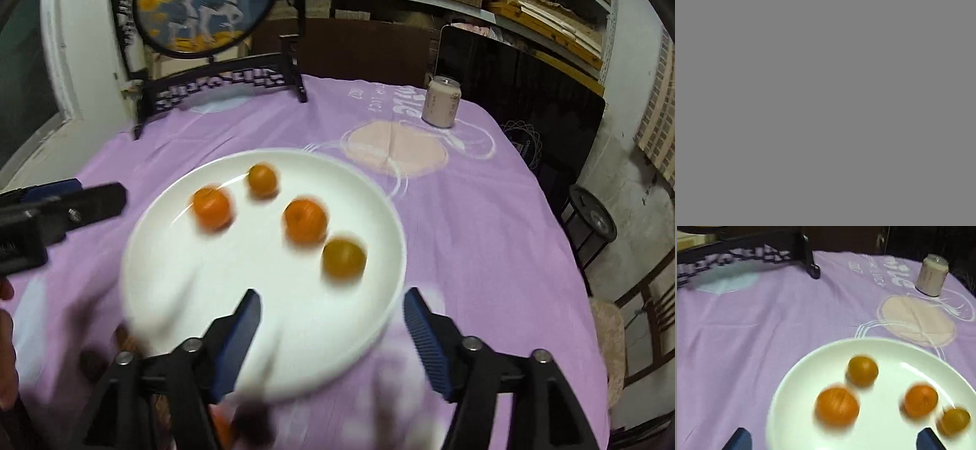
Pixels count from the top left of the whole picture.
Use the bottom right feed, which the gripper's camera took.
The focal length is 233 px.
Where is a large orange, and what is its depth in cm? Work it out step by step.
Pixel: (837, 408)
Edges: (814, 407), (859, 407)
Span in the image = 859 - 814 = 45 px
True span ≈ 4.5 cm
Depth = focal length × true span / span in the image = 233 × 4.5 / 45 = 23.3 cm
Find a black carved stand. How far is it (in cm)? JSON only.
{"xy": [720, 252], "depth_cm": 39.4}
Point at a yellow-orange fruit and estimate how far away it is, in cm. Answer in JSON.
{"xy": [955, 421], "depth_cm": 23.0}
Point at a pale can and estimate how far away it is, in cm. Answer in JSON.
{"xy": [932, 280], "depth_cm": 47.5}
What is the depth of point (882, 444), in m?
0.236
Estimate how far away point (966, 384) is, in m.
0.273
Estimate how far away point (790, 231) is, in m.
0.449
